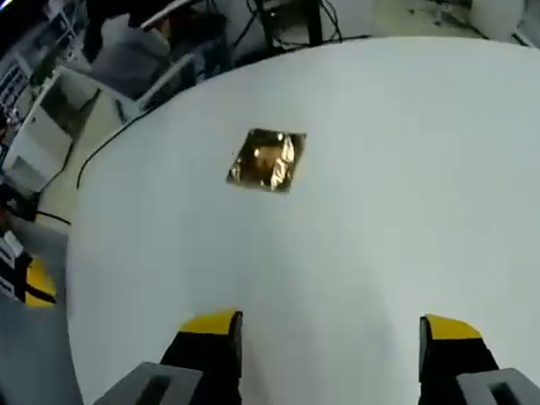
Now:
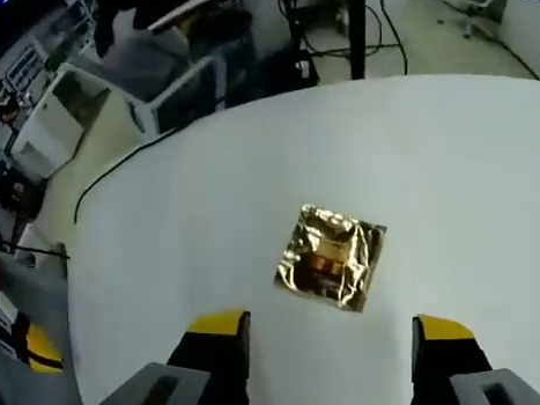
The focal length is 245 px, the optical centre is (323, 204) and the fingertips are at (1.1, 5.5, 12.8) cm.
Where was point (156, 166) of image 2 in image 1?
[144, 140]
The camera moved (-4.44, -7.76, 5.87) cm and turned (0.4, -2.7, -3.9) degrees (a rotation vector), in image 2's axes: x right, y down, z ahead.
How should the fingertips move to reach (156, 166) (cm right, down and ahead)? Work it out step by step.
Same point in image 1: (144, 140)
Lens distortion: too large to triangulate
Depth by eye ≈ 21.9 cm
Right of the camera ≈ -18.2 cm
Down from the camera ≈ -4.2 cm
Offset = (right, down, depth) - fingertips = (-18.2, -4.2, 21.9) - (1.1, 5.5, 12.8) = (-19.3, -9.7, 9.1) cm
Between the fingers? no
